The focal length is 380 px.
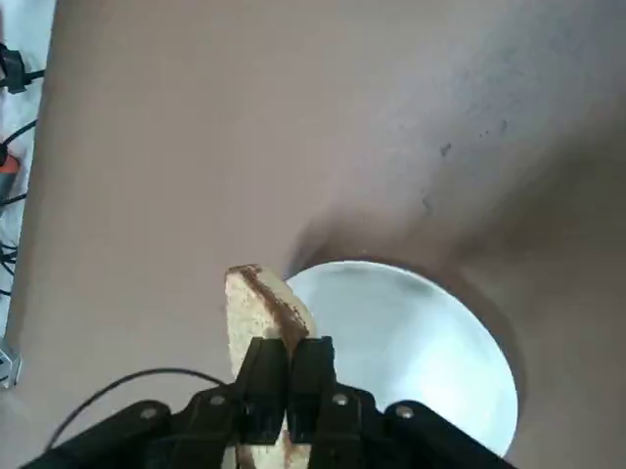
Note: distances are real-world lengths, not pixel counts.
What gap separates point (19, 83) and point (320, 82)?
0.948 feet

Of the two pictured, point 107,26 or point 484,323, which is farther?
point 107,26

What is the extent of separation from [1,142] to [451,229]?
45.2 centimetres

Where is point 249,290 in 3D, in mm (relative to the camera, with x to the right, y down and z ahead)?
(-29, 23, 166)

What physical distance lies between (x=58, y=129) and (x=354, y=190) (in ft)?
0.991

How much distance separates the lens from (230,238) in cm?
30.5

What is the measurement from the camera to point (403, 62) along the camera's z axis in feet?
0.688

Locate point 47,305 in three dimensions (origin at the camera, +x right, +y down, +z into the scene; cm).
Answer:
(-33.9, 8.5, 47.3)

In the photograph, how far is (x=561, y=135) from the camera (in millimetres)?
188

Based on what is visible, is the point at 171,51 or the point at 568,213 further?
the point at 171,51

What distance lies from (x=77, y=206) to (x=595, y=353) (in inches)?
17.56

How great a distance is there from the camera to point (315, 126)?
24.4cm

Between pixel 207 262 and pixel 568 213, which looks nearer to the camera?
pixel 568 213

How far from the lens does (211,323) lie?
0.347 meters

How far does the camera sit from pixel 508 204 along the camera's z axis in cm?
20.9

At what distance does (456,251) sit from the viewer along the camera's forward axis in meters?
0.230

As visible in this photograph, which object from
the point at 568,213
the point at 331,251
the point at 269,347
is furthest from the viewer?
the point at 331,251

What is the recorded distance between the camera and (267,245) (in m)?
0.291

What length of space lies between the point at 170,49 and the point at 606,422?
37.5cm

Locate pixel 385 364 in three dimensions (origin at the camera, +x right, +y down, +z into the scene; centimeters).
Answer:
(5.0, 9.0, 26.8)

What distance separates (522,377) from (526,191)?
4.65 inches

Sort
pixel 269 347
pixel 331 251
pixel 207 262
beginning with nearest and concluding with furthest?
pixel 269 347, pixel 331 251, pixel 207 262

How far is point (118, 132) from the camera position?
1.062 ft
